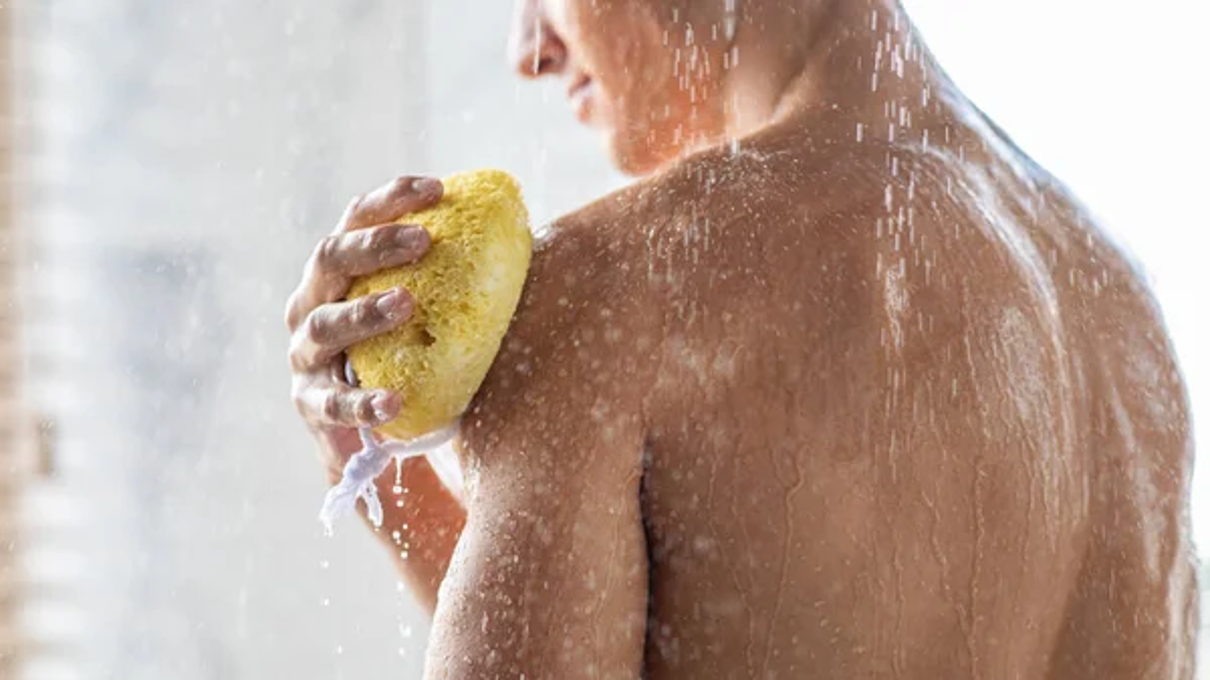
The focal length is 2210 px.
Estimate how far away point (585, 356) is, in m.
0.947
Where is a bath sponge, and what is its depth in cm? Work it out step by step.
Pixel: (440, 327)
Edges: (331, 525), (505, 174)
Apparent span = sqrt((505 - 331)^2 + (525 - 174)^2) = 392 px
True span ≈ 17.0 cm
Distance = focal length * true span / apparent span = 2210 * 17.0 / 392 = 95.8 cm
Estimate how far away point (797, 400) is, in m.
0.950
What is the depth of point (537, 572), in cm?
92.5
